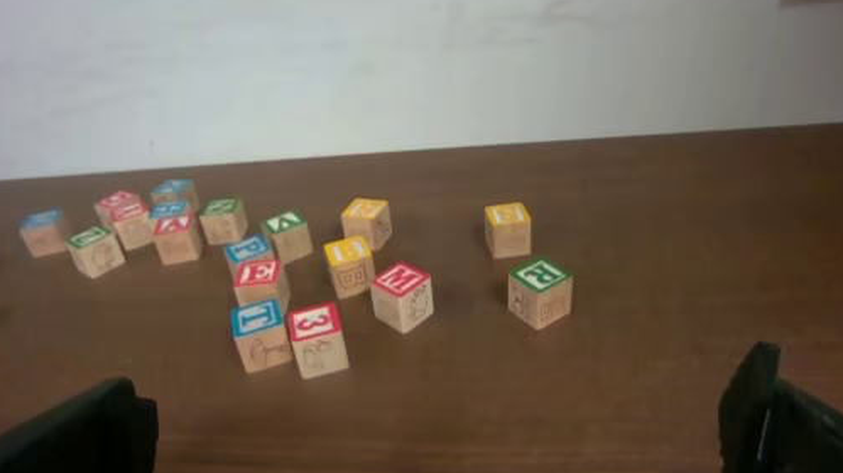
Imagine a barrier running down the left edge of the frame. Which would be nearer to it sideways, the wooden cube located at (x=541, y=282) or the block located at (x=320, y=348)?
The block.

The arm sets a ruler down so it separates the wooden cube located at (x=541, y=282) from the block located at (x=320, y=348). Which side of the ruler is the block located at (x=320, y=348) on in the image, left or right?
Left.

